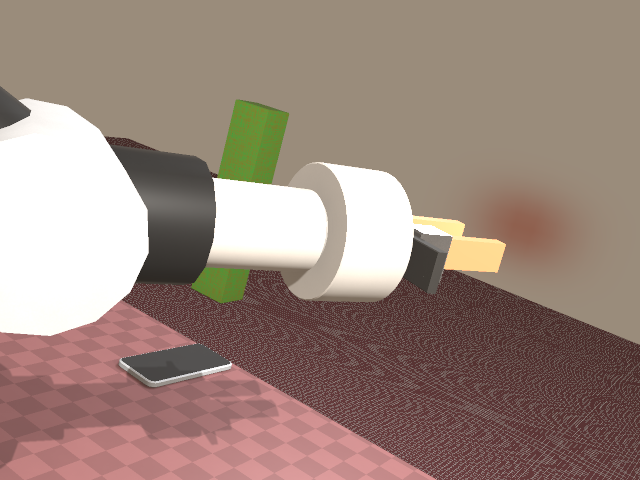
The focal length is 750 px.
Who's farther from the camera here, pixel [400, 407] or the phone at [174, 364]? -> pixel [400, 407]
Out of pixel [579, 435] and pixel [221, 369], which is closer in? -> pixel [221, 369]
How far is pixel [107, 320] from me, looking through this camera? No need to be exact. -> 1037 mm
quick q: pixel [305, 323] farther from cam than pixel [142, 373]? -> yes
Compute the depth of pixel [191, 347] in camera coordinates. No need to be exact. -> 1004 mm
